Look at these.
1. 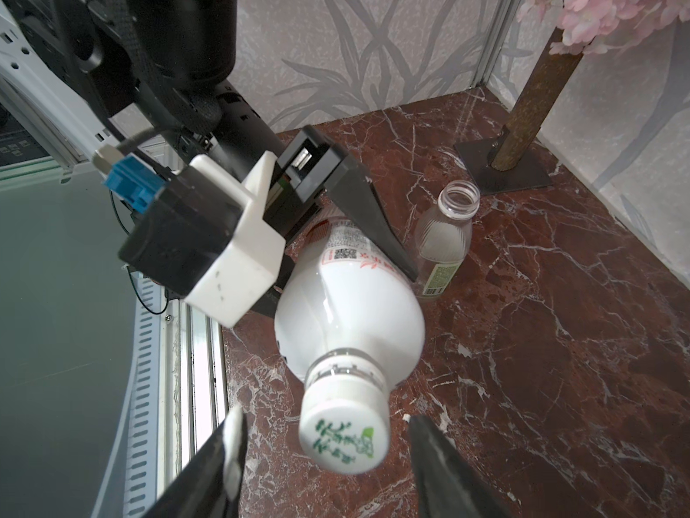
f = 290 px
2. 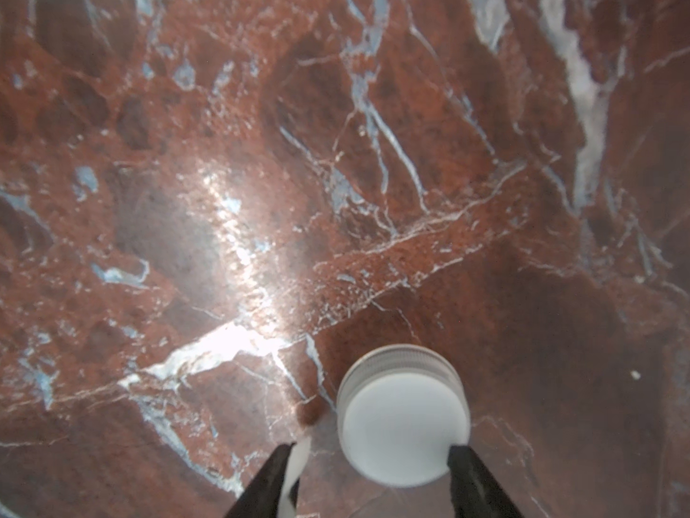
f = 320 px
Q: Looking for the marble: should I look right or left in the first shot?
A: Right.
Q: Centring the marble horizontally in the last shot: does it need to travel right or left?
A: Right.
